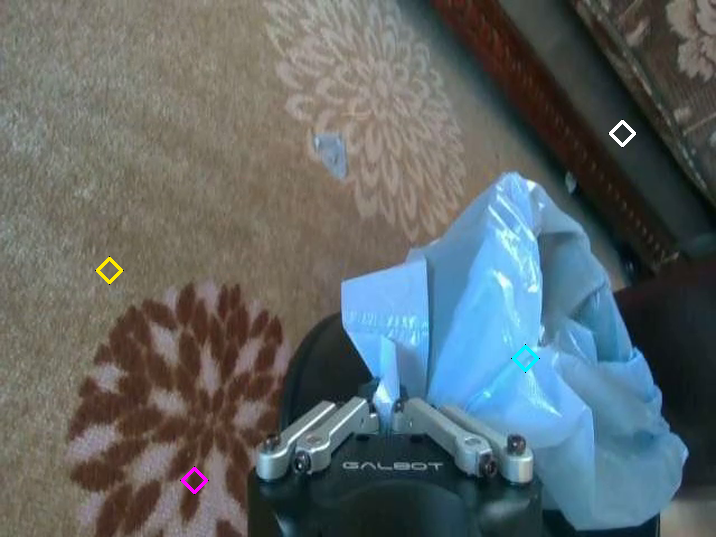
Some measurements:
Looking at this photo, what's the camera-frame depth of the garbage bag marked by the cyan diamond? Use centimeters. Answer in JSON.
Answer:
{"answer_cm": 19.6}
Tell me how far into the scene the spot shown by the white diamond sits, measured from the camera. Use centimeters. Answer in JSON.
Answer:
{"answer_cm": 83.8}
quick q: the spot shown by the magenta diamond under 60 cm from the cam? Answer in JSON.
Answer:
{"answer": true}
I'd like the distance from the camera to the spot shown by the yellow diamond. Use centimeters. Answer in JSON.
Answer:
{"answer_cm": 32.9}
